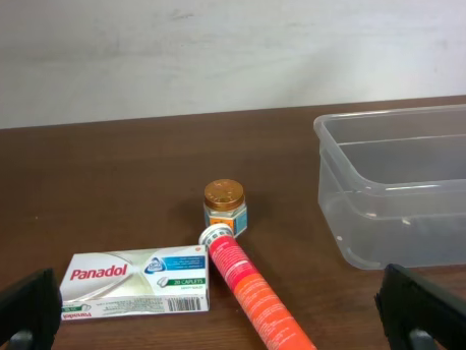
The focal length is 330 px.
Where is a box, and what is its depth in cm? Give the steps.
Pixel: (143, 282)
Edge pixels: (132, 250), (136, 313)
Apparent size = sqrt((136 - 132)**2 + (313 - 250)**2) = 63 px
Physical size ~ 5.2 cm
Depth = focal length * physical size / apparent size = 330 * 5.2 / 63 = 27.2 cm
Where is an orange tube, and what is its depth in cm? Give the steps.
Pixel: (266, 321)
Edge pixels: (240, 303), (267, 284)
Apparent size = sqrt((267 - 240)**2 + (303 - 284)**2) = 33 px
Physical size ~ 2.5 cm
Depth = focal length * physical size / apparent size = 330 * 2.5 / 33 = 25.0 cm
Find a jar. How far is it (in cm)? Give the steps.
Pixel: (225, 207)
Edge pixels: (205, 207), (245, 207)
Apparent size = 245 - 205 = 40 px
Physical size ~ 4.0 cm
Depth = focal length * physical size / apparent size = 330 * 4.0 / 40 = 33.0 cm
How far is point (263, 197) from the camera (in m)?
0.395
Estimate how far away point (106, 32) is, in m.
0.547
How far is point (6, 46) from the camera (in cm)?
55.4
